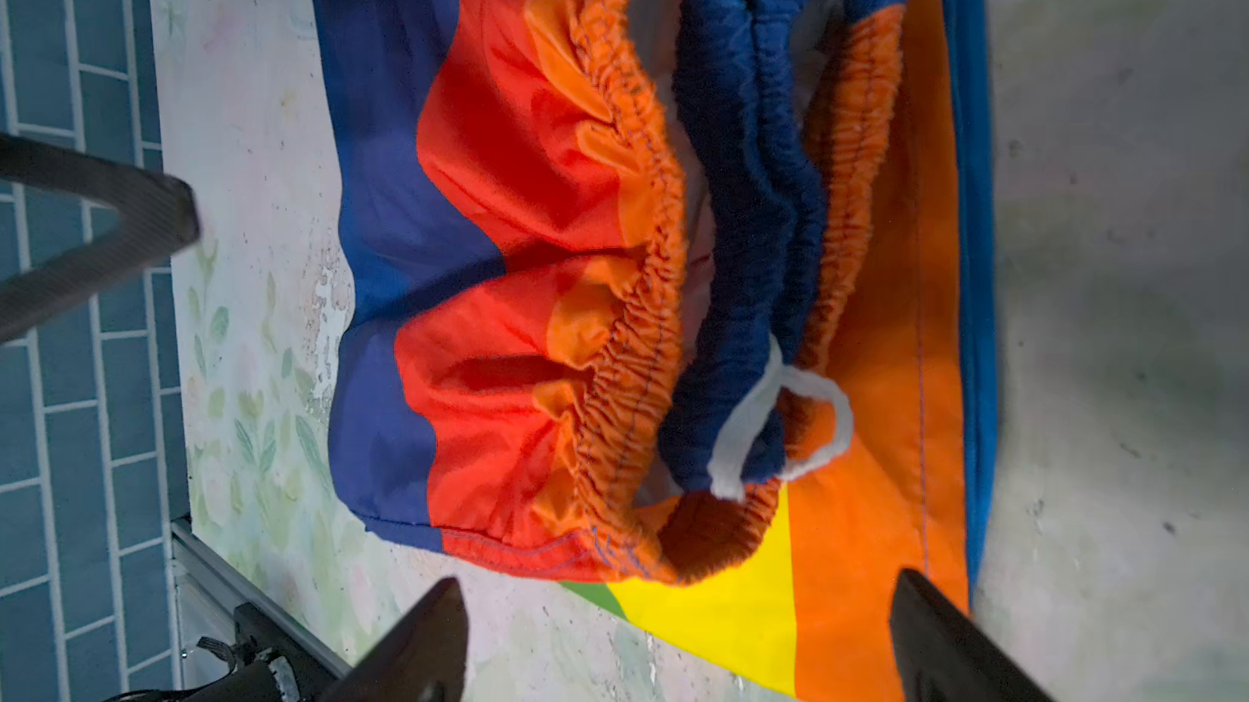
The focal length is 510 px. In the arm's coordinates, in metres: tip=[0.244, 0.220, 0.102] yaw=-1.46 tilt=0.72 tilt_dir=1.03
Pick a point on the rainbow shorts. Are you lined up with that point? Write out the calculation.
Rainbow shorts: at (529, 210)
Spot straight below the gripper: (764, 497)
Error right in the image ≈ -0.068 m
Error up in the image ≈ 0.072 m
Image right, in the arm's axes = (cos(yaw), sin(yaw)) = (cos(-1.46), sin(-1.46)) = (0.111, -0.994)
Image up, in the arm's axes = (-sin(yaw), cos(yaw)) = (0.994, 0.111)
Move = error right * image right + error up * image up = -0.068 * (0.111, -0.994) + 0.072 * (0.994, 0.111) = (0.064, 0.076) m
Target = tip + move = (0.244, 0.220) + (0.064, 0.076) = (0.308, 0.296) m
Distance to move = sqrt(0.064^2 + 0.076^2) = 0.099 m
Lined up (within 0.02 m)? 0.099 >= 0.02, so no
